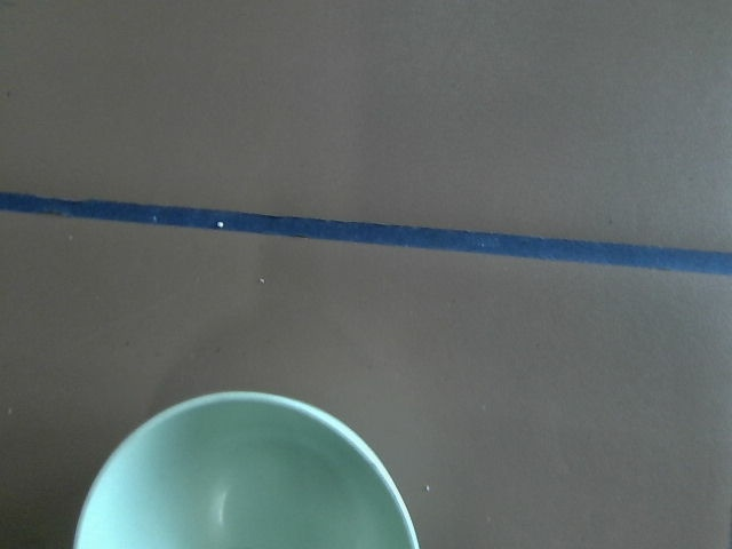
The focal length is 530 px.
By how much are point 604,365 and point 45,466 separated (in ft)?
0.906

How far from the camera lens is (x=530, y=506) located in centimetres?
23.9

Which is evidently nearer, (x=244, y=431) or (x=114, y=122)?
(x=244, y=431)

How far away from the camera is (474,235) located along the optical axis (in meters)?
0.247

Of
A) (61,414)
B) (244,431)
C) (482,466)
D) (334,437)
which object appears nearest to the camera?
(334,437)

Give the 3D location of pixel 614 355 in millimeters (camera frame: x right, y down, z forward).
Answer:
(111, 37, 238)

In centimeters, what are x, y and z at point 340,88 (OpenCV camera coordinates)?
(-1.3, -9.0, 25.8)

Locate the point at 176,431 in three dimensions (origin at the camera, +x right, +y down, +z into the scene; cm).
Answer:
(-7.5, 6.3, 20.8)

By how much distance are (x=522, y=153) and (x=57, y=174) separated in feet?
0.767

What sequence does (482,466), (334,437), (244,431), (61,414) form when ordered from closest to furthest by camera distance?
(334,437) < (244,431) < (482,466) < (61,414)

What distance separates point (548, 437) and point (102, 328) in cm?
22.2

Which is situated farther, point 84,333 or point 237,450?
point 84,333

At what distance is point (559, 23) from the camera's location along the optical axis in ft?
0.812

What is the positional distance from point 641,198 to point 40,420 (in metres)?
0.310

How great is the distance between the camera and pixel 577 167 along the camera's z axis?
244 millimetres

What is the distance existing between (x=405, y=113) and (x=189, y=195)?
0.114 meters

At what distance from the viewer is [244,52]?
0.265m

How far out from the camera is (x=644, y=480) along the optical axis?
0.767 feet

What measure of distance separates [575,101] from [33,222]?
0.275 metres

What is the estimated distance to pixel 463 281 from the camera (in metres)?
0.247

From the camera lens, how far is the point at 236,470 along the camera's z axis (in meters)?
0.237

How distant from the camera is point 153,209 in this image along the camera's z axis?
266 millimetres
